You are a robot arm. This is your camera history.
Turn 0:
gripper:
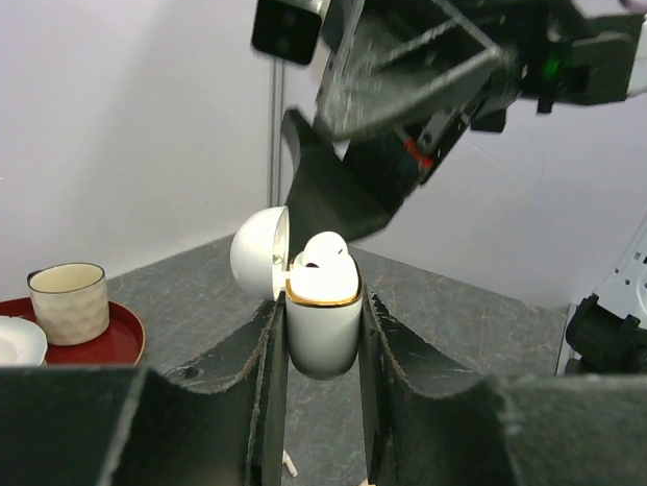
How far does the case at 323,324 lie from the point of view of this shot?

12.2 cm

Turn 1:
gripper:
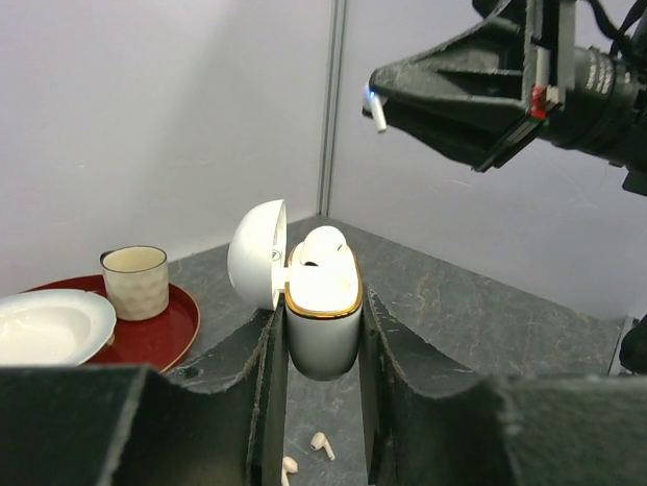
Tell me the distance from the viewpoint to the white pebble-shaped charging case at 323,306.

11.9 cm

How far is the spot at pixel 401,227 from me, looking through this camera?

98.4 cm

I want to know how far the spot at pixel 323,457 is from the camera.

42.5 cm

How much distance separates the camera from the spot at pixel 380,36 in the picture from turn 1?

89.8 cm

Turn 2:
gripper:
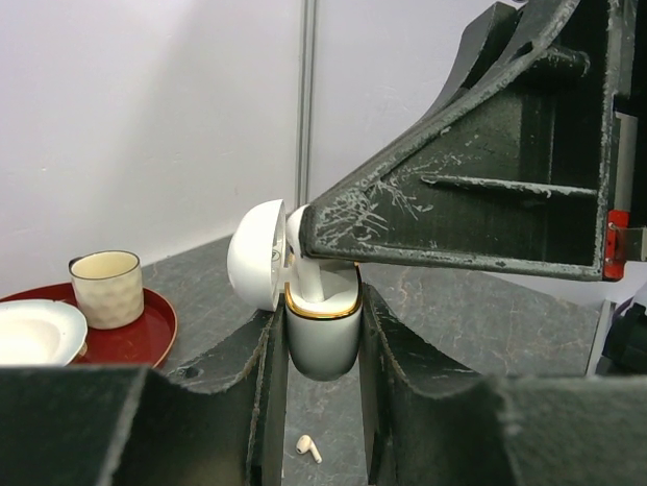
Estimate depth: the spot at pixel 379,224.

10.7 cm

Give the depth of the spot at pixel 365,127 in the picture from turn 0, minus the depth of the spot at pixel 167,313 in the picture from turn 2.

-46.5 cm

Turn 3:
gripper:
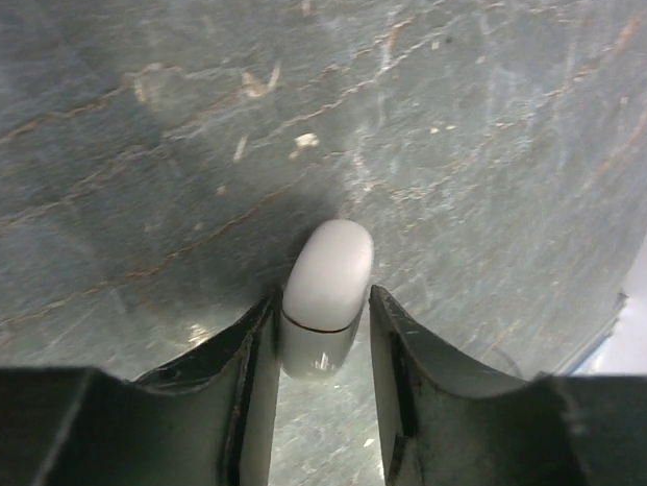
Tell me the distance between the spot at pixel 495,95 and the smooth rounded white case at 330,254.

11.7 cm

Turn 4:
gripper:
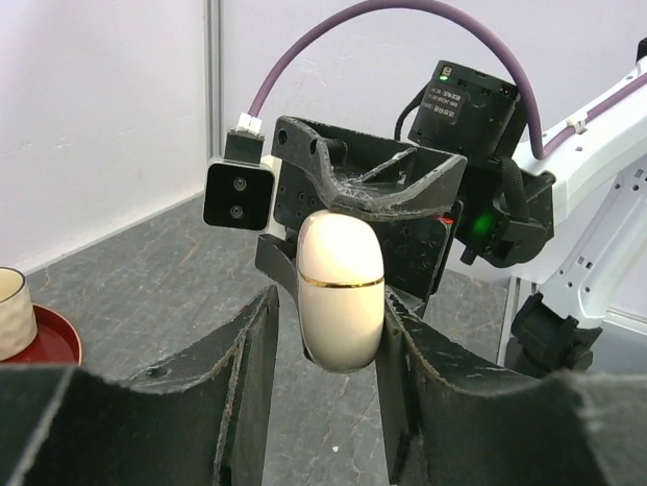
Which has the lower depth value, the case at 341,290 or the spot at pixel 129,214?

the case at 341,290

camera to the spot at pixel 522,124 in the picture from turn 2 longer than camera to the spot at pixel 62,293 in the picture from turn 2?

no

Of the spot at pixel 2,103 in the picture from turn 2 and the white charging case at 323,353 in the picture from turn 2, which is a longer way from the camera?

the spot at pixel 2,103 in the picture from turn 2

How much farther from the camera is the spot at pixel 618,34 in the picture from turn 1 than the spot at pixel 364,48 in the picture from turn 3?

12.3 cm

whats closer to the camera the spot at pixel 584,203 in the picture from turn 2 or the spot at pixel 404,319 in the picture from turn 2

the spot at pixel 584,203 in the picture from turn 2

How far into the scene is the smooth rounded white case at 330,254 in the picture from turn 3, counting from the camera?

12.9 cm

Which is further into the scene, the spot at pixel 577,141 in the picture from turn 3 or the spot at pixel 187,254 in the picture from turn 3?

the spot at pixel 577,141 in the picture from turn 3

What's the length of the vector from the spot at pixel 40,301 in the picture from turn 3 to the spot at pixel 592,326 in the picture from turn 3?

59.9 cm

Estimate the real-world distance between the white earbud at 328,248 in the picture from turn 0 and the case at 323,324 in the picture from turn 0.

2.7 cm

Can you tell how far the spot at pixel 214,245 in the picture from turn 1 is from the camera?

90.2 cm

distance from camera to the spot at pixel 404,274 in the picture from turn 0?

83.4 cm

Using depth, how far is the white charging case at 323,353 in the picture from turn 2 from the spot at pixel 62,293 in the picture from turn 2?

65.1 cm

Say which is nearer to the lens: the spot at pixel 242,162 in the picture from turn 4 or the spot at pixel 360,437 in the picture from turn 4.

the spot at pixel 242,162 in the picture from turn 4

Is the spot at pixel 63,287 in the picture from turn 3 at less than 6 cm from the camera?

no

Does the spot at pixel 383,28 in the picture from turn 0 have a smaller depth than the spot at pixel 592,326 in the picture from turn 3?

yes

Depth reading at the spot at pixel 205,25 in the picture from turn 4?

85.8 cm

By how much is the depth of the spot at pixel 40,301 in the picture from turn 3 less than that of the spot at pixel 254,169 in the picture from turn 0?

91.5 cm

